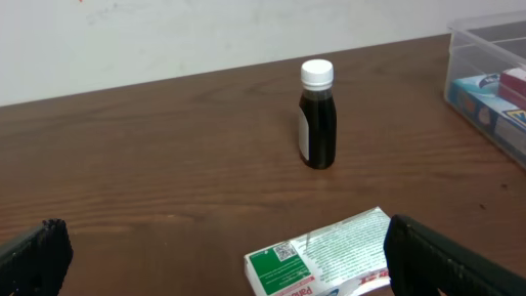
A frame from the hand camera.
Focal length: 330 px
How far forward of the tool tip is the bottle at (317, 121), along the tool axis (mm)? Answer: The bottle at (317, 121) is 224 millimetres ahead.
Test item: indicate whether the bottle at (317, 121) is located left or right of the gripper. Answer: Right.
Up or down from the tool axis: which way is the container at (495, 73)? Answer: Shift down.
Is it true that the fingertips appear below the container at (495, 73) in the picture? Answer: Yep.
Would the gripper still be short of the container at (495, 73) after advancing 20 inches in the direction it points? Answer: Nope
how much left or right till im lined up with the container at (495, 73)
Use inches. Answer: 11.0 inches to the right or so.
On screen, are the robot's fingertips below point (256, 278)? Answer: Nope.
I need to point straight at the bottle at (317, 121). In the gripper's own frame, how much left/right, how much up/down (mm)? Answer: Go 98 millimetres to the right and 77 millimetres down.
